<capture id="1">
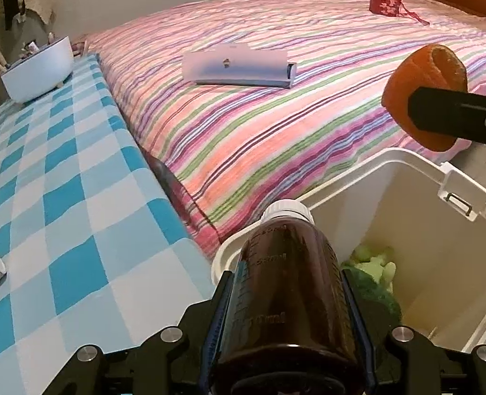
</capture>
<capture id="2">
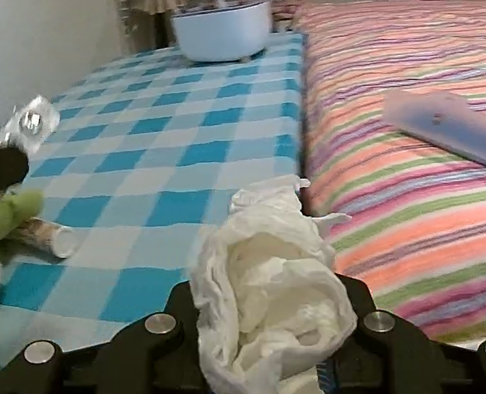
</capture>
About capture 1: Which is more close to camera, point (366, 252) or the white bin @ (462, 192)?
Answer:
white bin @ (462, 192)
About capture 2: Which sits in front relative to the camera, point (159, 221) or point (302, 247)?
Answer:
point (302, 247)
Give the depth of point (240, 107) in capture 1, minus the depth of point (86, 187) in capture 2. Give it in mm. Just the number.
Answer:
-104
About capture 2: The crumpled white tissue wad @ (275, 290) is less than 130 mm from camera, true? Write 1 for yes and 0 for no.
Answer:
1
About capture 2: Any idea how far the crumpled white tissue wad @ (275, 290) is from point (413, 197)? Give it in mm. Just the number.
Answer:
269
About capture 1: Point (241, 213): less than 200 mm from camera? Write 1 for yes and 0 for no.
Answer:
0
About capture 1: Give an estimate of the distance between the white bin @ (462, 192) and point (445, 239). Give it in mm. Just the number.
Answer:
52
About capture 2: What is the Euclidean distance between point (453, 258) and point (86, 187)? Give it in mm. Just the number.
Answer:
377
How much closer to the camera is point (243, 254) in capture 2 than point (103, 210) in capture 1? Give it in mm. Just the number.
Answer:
163
